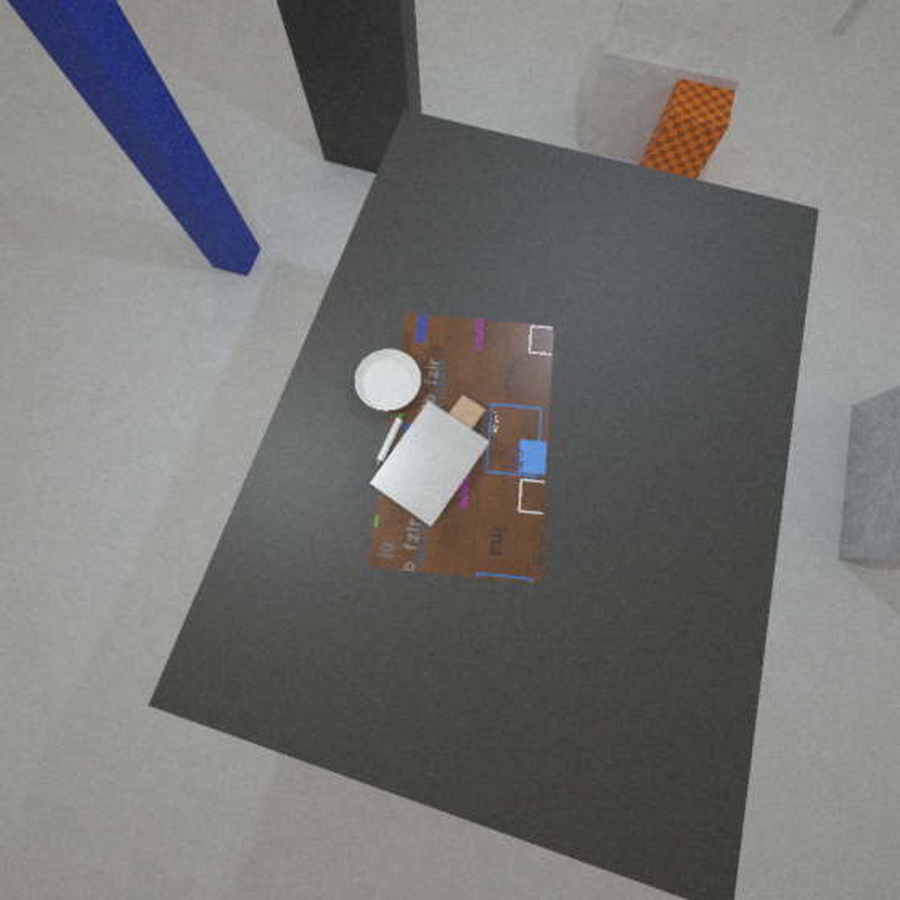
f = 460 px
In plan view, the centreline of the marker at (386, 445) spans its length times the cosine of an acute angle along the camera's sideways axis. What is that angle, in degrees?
67°.
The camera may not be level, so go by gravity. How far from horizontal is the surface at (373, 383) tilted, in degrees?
0°.
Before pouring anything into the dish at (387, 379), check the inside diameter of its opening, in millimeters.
139 millimeters.
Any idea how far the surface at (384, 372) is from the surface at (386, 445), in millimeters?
172 millimeters.
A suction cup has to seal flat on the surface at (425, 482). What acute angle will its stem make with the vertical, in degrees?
8°.
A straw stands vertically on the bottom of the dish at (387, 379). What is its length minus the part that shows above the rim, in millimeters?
20 millimeters.
